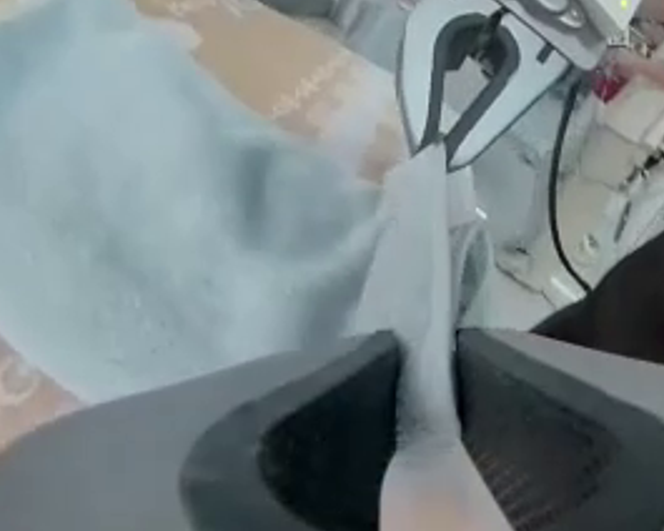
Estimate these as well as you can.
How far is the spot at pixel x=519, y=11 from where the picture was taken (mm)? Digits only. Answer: 160
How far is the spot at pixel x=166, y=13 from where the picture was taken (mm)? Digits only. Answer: 311
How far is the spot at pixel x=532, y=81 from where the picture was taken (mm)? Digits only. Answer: 173
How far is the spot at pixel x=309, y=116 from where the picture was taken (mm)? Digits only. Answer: 311
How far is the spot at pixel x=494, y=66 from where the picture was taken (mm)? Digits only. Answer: 203
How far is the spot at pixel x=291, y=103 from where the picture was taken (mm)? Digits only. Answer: 312
